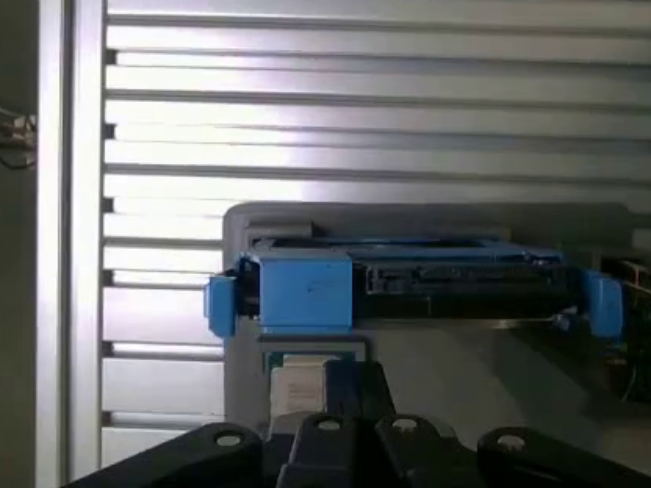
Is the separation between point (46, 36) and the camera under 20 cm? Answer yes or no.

No

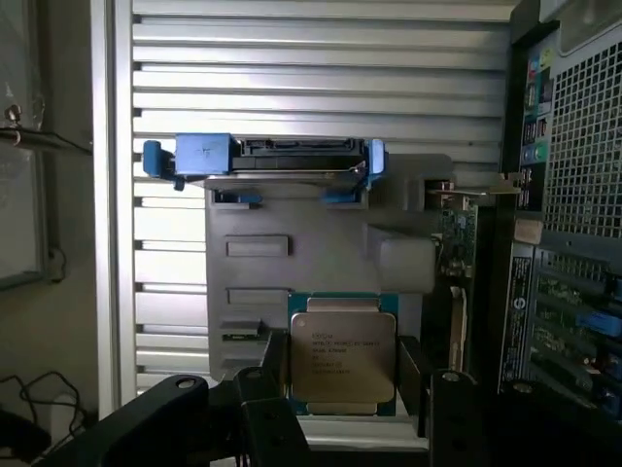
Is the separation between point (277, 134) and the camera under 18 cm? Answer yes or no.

No

